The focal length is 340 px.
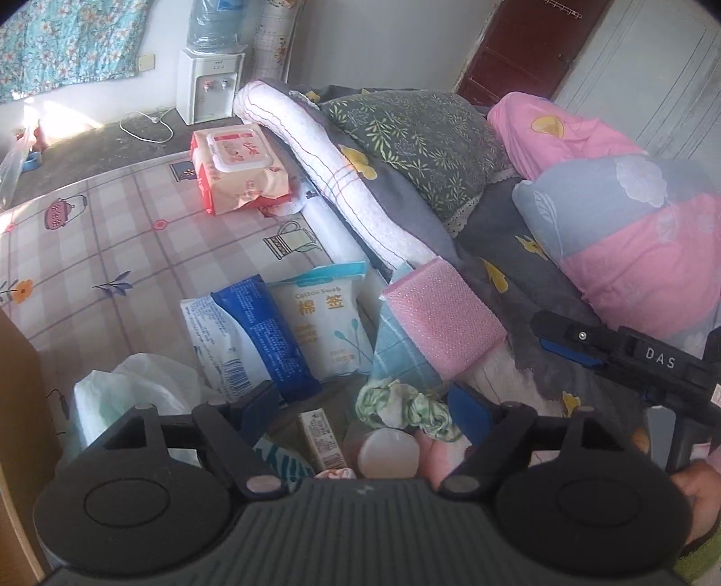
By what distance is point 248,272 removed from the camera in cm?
36.8

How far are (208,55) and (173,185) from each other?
1200mm

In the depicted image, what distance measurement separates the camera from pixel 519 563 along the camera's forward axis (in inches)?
1.51

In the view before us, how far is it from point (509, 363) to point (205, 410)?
325 mm

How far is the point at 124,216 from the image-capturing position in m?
0.35

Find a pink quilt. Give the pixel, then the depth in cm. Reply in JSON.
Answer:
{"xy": [631, 234], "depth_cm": 37.6}

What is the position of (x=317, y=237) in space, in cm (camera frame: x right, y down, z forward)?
(-6.3, -9.2, 43.6)

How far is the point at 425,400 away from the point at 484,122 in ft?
2.29

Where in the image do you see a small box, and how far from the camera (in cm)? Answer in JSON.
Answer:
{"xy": [322, 440], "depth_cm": 24.1}

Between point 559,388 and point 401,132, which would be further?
point 401,132

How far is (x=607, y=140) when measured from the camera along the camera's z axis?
0.52 m

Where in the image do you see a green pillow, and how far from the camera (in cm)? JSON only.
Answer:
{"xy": [424, 139], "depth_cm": 47.8}

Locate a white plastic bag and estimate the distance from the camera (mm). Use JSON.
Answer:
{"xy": [131, 388], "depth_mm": 175}

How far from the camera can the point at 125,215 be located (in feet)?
1.17

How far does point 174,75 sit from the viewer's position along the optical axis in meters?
1.19

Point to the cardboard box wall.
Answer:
(18, 406)

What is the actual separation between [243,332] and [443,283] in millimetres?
191

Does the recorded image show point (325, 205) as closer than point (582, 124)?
Yes

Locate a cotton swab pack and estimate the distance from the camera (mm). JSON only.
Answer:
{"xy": [325, 328], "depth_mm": 318}

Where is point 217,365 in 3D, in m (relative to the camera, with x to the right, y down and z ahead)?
(-0.122, 0.048, 0.259)

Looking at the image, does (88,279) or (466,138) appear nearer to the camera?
(88,279)

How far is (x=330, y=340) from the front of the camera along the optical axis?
0.31m

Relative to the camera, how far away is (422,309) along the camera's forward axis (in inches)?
11.98
